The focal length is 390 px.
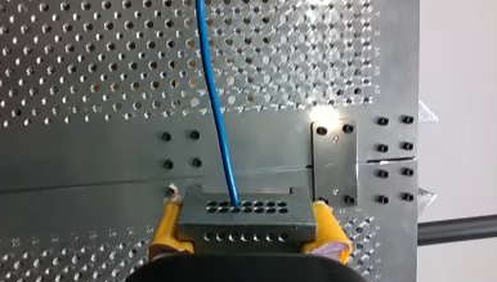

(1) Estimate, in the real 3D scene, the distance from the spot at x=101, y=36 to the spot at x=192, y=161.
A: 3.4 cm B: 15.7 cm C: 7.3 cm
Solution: B
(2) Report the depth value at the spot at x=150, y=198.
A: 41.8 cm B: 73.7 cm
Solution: A
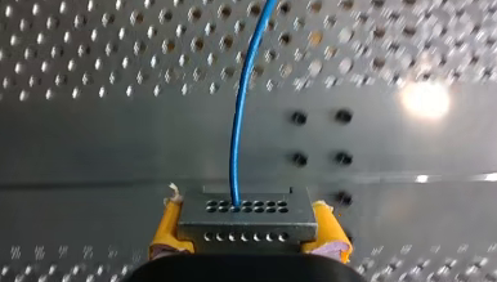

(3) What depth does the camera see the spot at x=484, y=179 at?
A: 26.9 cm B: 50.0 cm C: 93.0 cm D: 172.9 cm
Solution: A
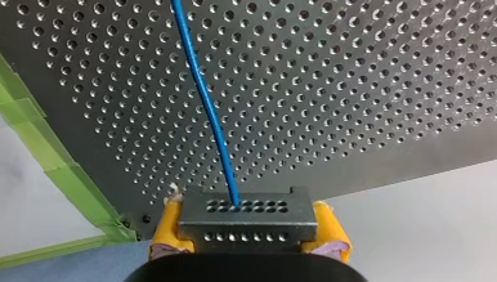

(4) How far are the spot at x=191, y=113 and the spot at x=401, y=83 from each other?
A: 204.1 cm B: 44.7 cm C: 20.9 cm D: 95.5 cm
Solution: C
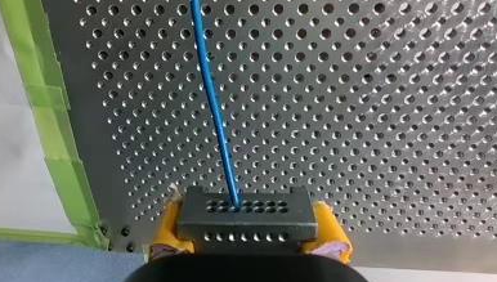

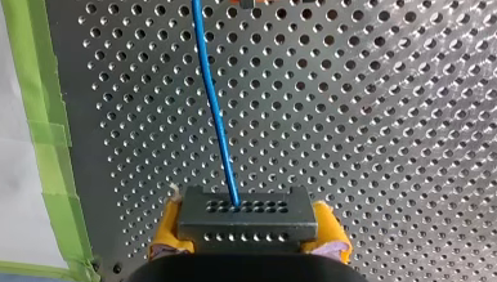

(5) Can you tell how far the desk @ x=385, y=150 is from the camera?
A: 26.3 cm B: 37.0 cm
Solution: B
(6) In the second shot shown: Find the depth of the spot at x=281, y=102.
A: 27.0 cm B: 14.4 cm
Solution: A
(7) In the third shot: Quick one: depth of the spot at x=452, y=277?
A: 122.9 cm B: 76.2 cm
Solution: B
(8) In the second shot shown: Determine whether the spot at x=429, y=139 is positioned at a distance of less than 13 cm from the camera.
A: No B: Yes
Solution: A
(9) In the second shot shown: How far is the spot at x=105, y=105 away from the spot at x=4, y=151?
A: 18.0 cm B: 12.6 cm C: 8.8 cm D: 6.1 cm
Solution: C
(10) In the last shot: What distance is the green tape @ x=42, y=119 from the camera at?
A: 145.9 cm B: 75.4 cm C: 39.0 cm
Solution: C
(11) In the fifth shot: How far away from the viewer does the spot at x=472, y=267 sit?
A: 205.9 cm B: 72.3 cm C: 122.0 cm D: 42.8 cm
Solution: D
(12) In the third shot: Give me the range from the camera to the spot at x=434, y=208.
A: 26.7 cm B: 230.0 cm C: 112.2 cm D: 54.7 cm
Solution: D
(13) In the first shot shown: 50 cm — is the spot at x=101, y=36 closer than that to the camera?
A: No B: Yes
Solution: B
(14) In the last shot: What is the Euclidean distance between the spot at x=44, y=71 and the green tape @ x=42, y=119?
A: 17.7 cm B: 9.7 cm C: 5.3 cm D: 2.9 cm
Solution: C
